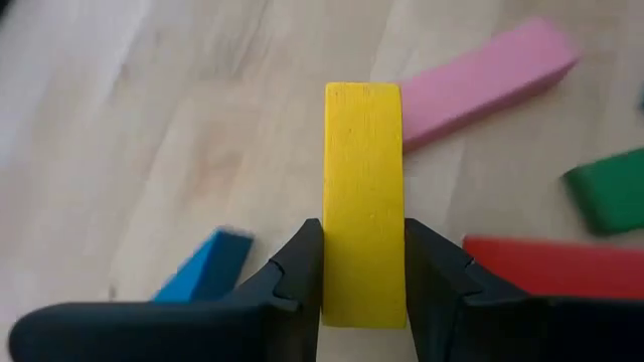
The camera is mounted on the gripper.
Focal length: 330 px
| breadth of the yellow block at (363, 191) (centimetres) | 2.4 |
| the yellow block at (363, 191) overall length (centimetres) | 7.4 |
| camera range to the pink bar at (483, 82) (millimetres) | 124 |
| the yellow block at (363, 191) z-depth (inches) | 3.9 |
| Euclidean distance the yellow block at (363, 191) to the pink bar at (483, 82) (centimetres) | 6.9 |
